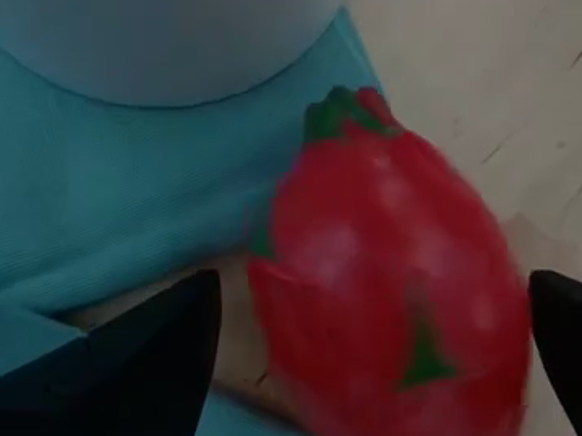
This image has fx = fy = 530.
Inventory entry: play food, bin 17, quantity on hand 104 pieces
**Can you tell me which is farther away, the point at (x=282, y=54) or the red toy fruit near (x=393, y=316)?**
The point at (x=282, y=54).

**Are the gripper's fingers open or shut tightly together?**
The fingers are open, with a wide gap between them.

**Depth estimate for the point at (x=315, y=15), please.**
10.5 cm.

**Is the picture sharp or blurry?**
The picture is rather blurry, with soft edges and little fine detail.

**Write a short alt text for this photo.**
Red fruit-like object between dark gripper fingers

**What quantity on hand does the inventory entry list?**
104 pieces

